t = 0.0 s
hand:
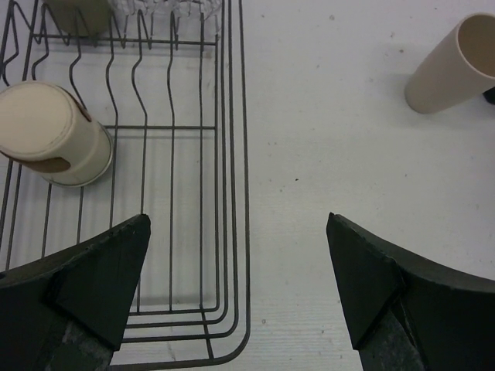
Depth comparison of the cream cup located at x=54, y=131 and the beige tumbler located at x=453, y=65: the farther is the beige tumbler.
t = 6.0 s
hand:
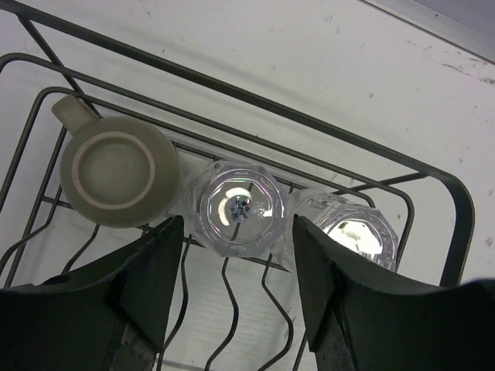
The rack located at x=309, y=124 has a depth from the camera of one hundred thirty-four millimetres.
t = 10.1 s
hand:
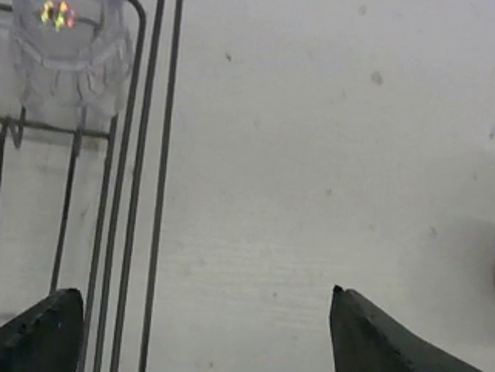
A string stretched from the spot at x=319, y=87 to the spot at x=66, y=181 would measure one hundred sixty-two millimetres.
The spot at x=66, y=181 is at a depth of three hundred twenty-eight millimetres.
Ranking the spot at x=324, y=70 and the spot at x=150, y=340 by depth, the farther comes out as the spot at x=324, y=70.
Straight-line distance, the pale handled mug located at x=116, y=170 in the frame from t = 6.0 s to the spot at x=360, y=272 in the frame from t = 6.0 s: one hundred twenty-three millimetres.
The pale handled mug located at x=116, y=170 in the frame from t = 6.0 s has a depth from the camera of one hundred forty-nine millimetres.
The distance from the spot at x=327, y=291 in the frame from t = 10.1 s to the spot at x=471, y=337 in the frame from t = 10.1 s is one hundred millimetres.
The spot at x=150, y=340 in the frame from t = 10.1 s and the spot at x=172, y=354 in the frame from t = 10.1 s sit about fourteen millimetres from each other.
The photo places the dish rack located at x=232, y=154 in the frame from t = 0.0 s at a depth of three hundred forty-nine millimetres.
